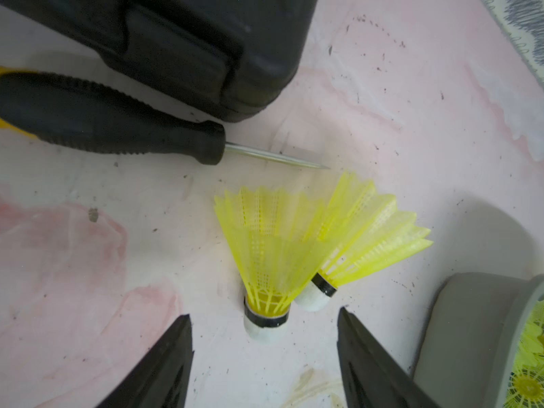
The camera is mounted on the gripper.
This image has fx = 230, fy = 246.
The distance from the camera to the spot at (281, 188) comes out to 0.146 meters.
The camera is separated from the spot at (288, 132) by 0.145 meters.
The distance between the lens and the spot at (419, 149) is 0.201 meters.
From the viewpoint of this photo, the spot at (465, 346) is 0.180 meters away.
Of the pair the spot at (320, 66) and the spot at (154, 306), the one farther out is the spot at (320, 66).
